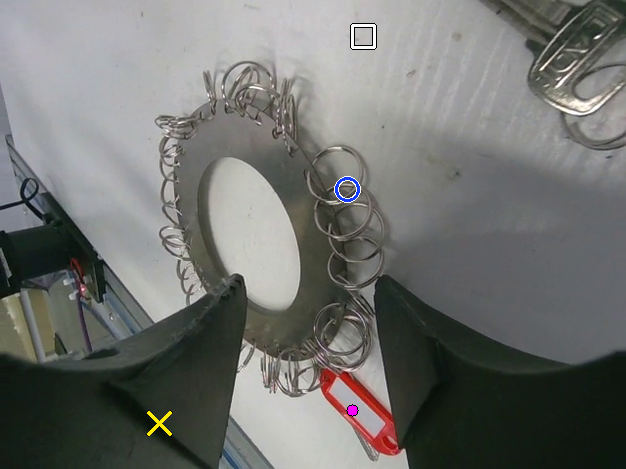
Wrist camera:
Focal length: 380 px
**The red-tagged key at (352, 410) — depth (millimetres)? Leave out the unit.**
181

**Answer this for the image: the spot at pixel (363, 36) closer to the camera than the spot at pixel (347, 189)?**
yes

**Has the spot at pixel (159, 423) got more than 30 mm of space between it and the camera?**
yes

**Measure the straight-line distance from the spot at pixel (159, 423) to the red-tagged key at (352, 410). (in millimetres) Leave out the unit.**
134

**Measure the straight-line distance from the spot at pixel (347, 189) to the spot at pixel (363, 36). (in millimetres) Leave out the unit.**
54

